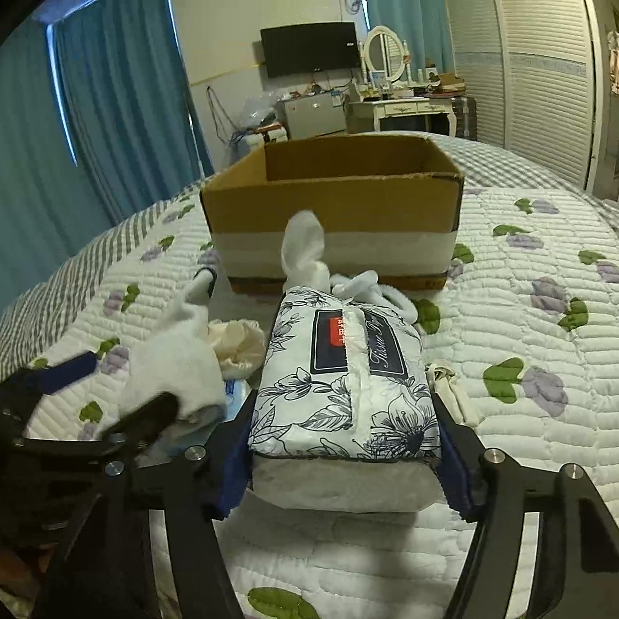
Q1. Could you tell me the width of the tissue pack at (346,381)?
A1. Width-wise, the tissue pack at (346,381) comes in at 0.062 meters.

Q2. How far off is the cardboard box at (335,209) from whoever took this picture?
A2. Measured from the camera, the cardboard box at (335,209) is 0.207 meters away.

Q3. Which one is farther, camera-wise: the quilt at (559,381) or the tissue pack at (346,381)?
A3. Between the quilt at (559,381) and the tissue pack at (346,381), the object deeper in the scene is the quilt.

